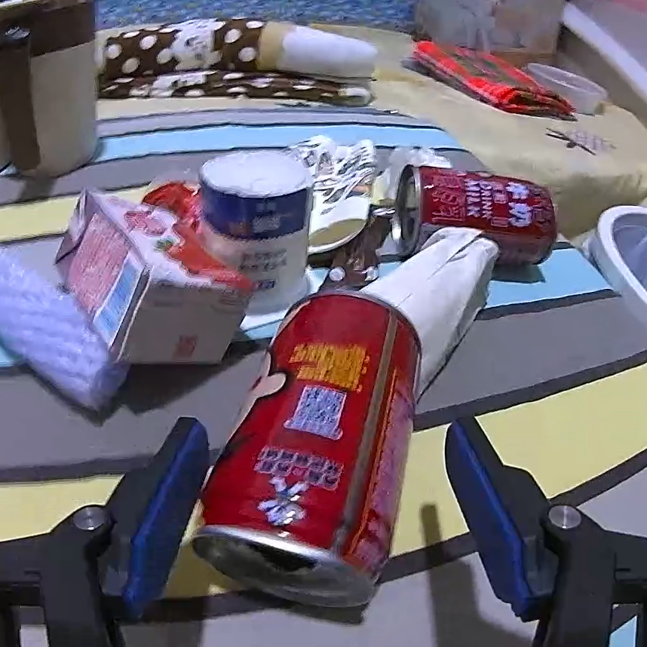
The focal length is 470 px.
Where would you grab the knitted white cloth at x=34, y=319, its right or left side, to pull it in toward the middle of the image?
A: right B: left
A

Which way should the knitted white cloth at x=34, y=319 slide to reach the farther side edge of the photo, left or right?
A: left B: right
B

